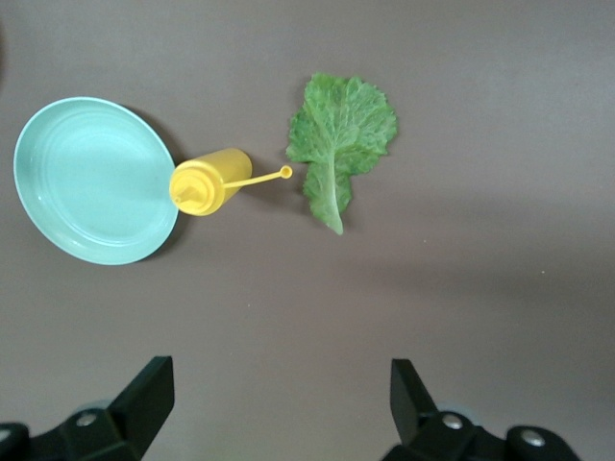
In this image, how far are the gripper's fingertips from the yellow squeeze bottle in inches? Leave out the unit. 7.3
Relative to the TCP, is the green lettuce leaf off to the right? yes
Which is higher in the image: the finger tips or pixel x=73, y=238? pixel x=73, y=238
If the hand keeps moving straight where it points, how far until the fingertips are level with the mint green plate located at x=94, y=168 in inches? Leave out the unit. 11.8
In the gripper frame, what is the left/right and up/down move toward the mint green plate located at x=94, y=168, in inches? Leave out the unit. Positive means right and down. -9.8, -4.1
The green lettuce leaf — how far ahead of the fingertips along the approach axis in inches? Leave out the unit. 10.3
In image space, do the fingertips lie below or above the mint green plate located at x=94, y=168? below
